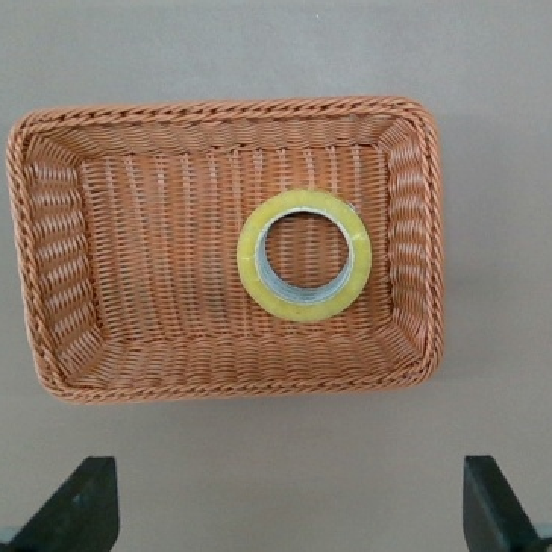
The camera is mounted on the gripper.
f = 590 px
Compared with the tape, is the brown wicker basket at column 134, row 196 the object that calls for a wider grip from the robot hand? yes
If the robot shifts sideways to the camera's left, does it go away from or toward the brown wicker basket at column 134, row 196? toward
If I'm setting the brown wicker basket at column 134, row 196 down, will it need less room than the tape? no
